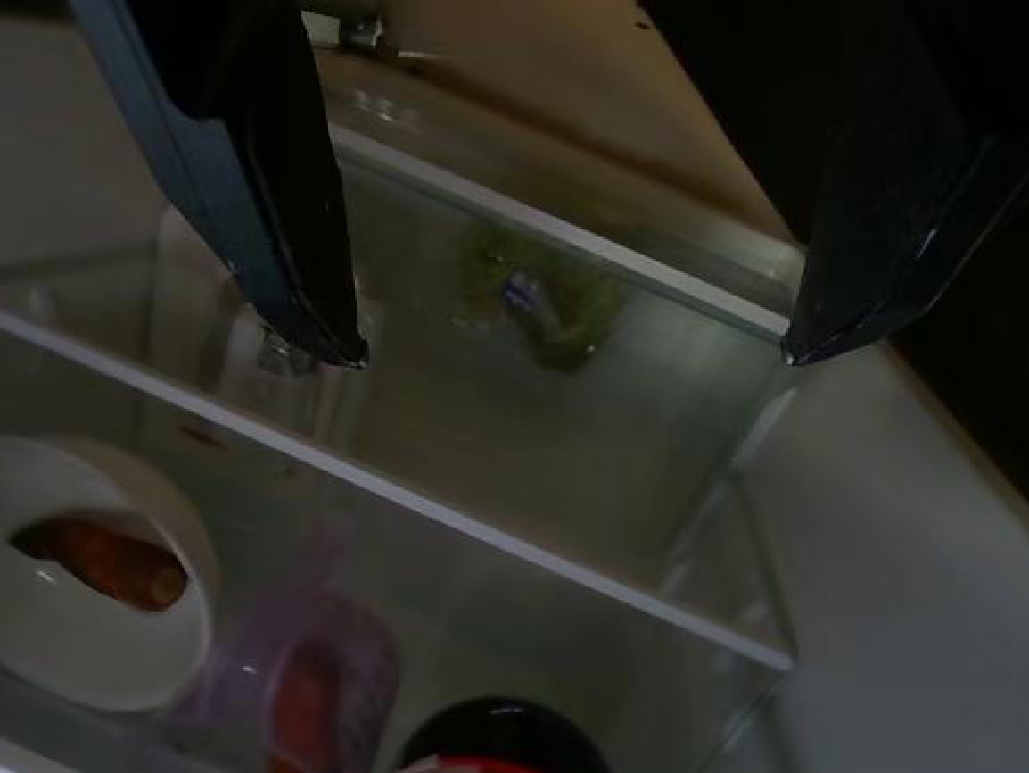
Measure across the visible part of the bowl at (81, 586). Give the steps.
True span: about 12.2 cm
Edges: (81, 440), (81, 702)
Span in the image = 702 - 440 = 262 px
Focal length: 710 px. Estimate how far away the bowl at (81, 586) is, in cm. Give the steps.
Distance = focal length * true span / span in the image = 710 * 12.2 / 262 = 33.1 cm
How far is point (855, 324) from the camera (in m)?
0.092
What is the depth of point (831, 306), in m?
0.097
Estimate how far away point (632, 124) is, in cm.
64.6
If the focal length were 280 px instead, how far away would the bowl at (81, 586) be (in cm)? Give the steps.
Distance = focal length * true span / span in the image = 280 * 12.2 / 262 = 13.0 cm
